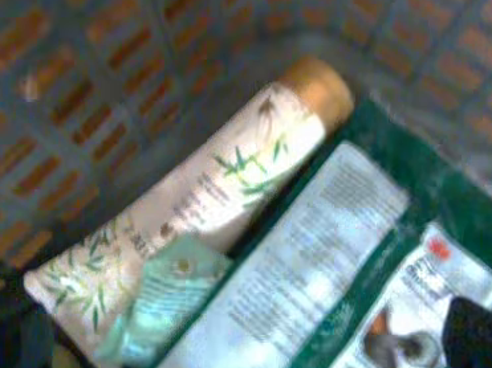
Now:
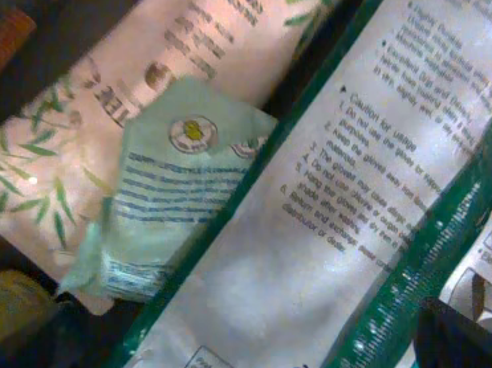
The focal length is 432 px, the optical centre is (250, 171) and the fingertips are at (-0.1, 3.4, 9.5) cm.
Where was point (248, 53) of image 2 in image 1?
[220, 222]
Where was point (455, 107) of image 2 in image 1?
[331, 263]
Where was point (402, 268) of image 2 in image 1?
[300, 357]
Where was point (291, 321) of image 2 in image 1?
out of view
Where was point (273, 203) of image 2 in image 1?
[223, 311]
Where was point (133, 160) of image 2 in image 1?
[149, 280]
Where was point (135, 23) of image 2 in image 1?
[157, 198]
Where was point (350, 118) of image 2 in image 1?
[270, 265]
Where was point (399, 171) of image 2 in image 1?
[298, 298]
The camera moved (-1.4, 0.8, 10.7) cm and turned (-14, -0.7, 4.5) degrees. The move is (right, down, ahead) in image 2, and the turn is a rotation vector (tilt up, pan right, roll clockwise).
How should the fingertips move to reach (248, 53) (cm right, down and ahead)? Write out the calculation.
Same point in image 1: (220, 222)
Lens distortion: small
Corrected for the turn = (220, 222) rotated by (14, 0.7, -4.5) degrees = (225, 118)
Disparity in y = 118 - 53 = 65 px
Pixels from centre = 118 - 171 = -53 px
Depth = (focal length · move down - pixels from centre · move ahead) / disparity = (432 · 0.8 - (-53) · 10.7) / 65 = (345.6 - (-567.1)) / 65 = 912.7 / 65 = 14.0 cm
Right of the camera = (x - centre x) · depth / focal length = (248 - 250) · 14.0 / 432 = -0.1 cm
Down from the camera = (y - centre y) · depth / focal length = (53 - 171) · 14.0 / 432 = -3.8 cm
Offset = (right, down, depth) - fingertips = (-0.1, -3.8, 14.0) - (-0.1, 3.4, 9.5) = (0.0, -7.2, 4.5) cm
Is that point where the fingertips would close? no
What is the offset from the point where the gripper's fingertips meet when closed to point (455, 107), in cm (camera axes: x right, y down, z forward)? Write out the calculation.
Same point in image 1: (331, 263)
Lens distortion: small
Corrected for the turn = (331, 263) rotated by (14, 0.7, -4.5) degrees = (338, 150)
Disparity in x = 338 - 455 = -117 px
Pixels from centre = 338 - 250 = 88 px
Depth = (focal length · move right - pixels from centre · move ahead) / disparity = (432 · (-1.4) - 88 · 10.7) / (-117) = (-604.8 - 941.6) / (-117) = -1546.4 / (-117) = 13.2 cm
Right of the camera = (x - centre x) · depth / focal length = (455 - 250) · 13.2 / 432 = 6.3 cm
Down from the camera = (y - centre y) · depth / focal length = (107 - 171) · 13.2 / 432 = -2.0 cm
Offset = (right, down, depth) - fingertips = (6.3, -2.0, 13.2) - (-0.1, 3.4, 9.5) = (6.4, -5.4, 3.7) cm
Is that point where the fingertips would close? no
